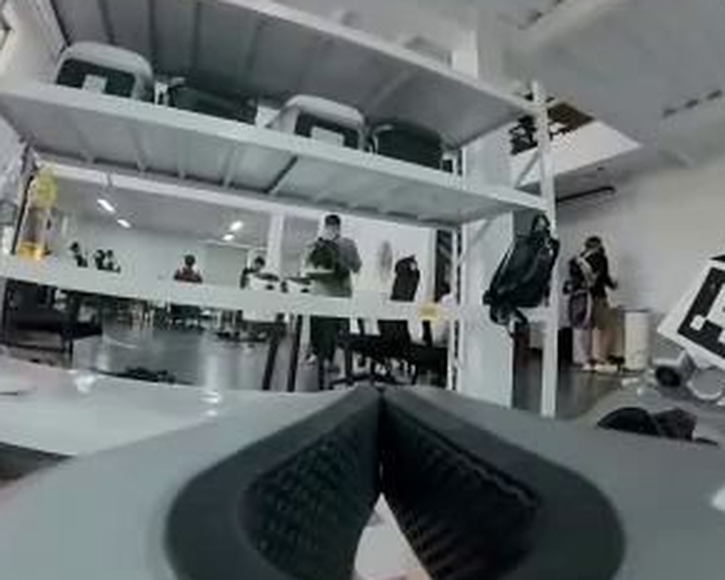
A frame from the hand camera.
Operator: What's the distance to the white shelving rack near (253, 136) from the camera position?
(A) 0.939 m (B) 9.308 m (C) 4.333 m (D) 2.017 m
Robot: A
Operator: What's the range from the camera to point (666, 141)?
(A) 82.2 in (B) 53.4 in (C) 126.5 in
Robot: C
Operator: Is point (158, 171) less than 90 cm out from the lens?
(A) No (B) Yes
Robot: A
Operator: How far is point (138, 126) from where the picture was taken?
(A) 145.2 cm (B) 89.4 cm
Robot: B
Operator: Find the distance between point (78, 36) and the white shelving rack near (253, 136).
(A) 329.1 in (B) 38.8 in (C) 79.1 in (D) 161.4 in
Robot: B
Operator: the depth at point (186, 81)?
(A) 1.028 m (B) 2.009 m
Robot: A
